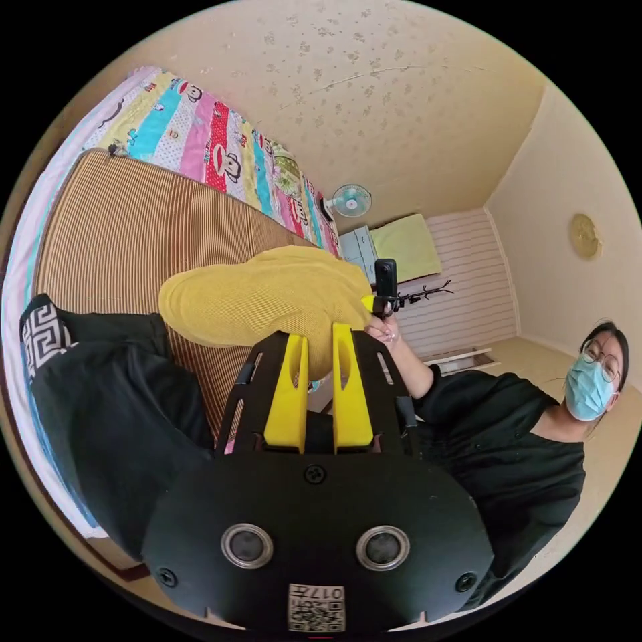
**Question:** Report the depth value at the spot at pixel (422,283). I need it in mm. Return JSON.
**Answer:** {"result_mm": 2699}

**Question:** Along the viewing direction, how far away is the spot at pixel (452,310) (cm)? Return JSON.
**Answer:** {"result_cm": 260.4}

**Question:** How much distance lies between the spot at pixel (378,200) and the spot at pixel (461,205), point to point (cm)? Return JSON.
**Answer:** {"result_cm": 155.7}

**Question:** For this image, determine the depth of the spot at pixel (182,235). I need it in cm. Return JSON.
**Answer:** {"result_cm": 42.9}

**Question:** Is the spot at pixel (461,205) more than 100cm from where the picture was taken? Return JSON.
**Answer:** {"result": true}

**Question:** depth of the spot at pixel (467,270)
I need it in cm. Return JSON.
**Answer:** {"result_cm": 241.3}

